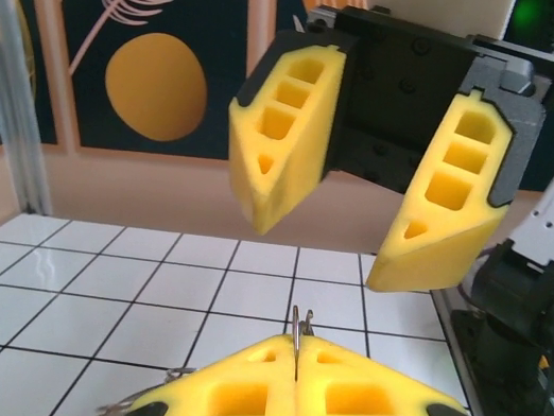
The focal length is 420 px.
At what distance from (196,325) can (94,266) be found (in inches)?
7.98

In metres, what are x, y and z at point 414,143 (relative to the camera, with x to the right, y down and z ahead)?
(0.055, -0.026, 0.166)

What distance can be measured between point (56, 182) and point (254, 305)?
502 mm

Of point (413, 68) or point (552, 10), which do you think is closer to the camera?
point (413, 68)

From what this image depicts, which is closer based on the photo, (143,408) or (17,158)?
(143,408)

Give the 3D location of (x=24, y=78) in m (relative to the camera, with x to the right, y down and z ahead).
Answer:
(-0.434, -0.224, 0.730)

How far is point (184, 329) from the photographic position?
50.6 cm

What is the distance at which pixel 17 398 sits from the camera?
408 millimetres

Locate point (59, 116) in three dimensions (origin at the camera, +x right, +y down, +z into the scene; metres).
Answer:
(-0.389, -0.165, 0.760)

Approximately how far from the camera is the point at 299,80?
0.442ft

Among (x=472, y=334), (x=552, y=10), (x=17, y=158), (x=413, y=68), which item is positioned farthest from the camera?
(x=17, y=158)

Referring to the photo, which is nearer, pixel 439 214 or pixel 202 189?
pixel 439 214

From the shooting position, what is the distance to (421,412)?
62 millimetres

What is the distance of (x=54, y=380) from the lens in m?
0.43

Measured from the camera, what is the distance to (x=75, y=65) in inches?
28.29

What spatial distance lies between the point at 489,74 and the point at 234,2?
1.963 feet

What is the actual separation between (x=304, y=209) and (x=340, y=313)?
0.26 m

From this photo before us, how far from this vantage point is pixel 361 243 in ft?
2.54

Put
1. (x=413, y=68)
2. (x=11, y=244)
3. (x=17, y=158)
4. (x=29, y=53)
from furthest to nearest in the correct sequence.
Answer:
(x=17, y=158), (x=29, y=53), (x=11, y=244), (x=413, y=68)

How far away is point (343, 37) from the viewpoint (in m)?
0.14

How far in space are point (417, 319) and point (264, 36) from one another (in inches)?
18.76

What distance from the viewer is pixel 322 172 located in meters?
0.17

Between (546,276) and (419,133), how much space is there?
29.7 centimetres
